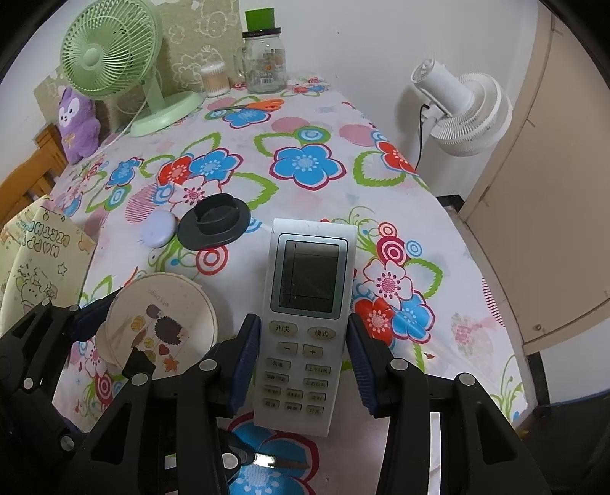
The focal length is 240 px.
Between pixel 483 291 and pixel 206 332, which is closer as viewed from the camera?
pixel 206 332

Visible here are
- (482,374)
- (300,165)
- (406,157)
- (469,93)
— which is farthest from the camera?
(406,157)

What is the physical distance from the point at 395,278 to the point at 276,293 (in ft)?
0.334

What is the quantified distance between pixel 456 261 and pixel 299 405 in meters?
0.174

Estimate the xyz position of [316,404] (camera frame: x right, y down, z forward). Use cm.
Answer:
(0.7, 7.5, 10.6)

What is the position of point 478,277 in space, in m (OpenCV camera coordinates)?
(0.159, 0.015, 0.170)

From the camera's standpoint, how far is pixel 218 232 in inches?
7.54

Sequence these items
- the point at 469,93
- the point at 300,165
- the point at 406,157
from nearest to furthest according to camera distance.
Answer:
the point at 300,165, the point at 469,93, the point at 406,157

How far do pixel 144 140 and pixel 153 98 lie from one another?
0.343 ft

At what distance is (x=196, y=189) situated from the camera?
0.231 metres

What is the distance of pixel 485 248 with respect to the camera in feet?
3.252

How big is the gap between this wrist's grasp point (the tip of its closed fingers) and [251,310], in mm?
52

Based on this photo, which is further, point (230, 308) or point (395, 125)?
point (395, 125)

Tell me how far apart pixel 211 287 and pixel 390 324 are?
137 millimetres

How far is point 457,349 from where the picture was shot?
0.463ft

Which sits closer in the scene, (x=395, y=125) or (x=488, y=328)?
(x=488, y=328)

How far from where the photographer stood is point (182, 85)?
390 millimetres

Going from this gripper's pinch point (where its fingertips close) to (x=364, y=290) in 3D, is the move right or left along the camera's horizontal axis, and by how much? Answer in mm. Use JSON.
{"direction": "right", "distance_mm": 44}

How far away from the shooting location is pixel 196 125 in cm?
31.6

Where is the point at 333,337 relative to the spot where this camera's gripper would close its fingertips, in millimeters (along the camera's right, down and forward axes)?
(14, 1, -20)

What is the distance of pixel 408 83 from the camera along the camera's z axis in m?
0.503

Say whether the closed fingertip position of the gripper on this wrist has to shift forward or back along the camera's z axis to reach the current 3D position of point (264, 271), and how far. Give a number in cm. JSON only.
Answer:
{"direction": "forward", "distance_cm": 4.9}

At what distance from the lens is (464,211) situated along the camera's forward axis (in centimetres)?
106.6

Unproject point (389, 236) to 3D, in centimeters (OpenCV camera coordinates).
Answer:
(7.4, -2.1, 19.2)

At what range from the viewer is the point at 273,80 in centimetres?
34.3

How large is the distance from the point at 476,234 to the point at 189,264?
4.457ft

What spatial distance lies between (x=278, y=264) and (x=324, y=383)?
0.214 feet
